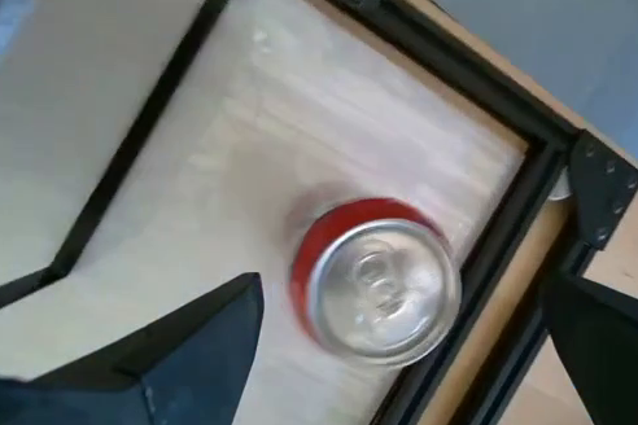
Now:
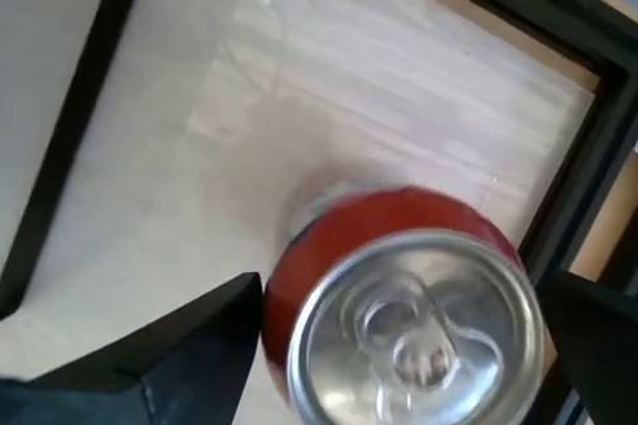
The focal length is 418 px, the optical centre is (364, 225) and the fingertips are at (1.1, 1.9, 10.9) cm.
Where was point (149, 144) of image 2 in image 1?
[187, 156]
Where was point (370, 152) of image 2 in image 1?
[353, 184]
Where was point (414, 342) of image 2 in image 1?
[385, 284]
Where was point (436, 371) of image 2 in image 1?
[395, 302]
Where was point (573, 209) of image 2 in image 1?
[503, 237]
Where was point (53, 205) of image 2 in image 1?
[111, 194]
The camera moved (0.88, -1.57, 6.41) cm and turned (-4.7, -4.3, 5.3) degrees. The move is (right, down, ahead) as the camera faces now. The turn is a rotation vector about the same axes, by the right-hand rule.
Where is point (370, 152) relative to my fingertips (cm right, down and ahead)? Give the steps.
Match in image 1: (353, 184)
Lens distortion: small
Without the rotation = (353, 184) rotated by (4.7, 4.3, -5.3) degrees = (379, 149)
Parallax in x = 379 − 370 = 9 px, too small to triangulate
Depth ≈ 19.9 cm
Right of the camera = (x − centre x) × depth ÷ focal length = (370 − 364) × 19.9 ÷ 418 = 0.3 cm
Down from the camera = (y − centre y) × depth ÷ focal length = (152 − 225) × 19.9 ÷ 418 = -3.5 cm
Offset = (right, down, depth) − fingertips = (0.3, -3.5, 19.9) − (1.1, 1.9, 10.9) = (-0.8, -5.4, 9.0) cm
Between the fingers? no
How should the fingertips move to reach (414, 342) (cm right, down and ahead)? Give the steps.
Match in image 1: (385, 284)
Lens distortion: small
Without the rotation = (385, 284) rotated by (4.7, 4.3, -5.3) degrees = (420, 246)
Parallax in y = 246 − 342 = -96 px
Pixels from centre = 246 − 225 = 21 px
Depth = (focal length × move down − pixels from centre × move ahead) ÷ parallax = (418 × (-1.57) − 21 × 6.41) ÷ (-96) = (-656.26 − 134.61) ÷ (-96) = -790.87 ÷ (-96) = 8.2 cm
Right of the camera = (x − centre x) × depth ÷ focal length = (414 − 364) × 8.2 ÷ 418 = 1.0 cm
Down from the camera = (y − centre y) × depth ÷ focal length = (342 − 225) × 8.2 ÷ 418 = 2.3 cm
Offset = (right, down, depth) − fingertips = (1.0, 2.3, 8.2) − (1.1, 1.9, 10.9) = (-0.1, 0.4, -2.7) cm
Between the fingers? maybe
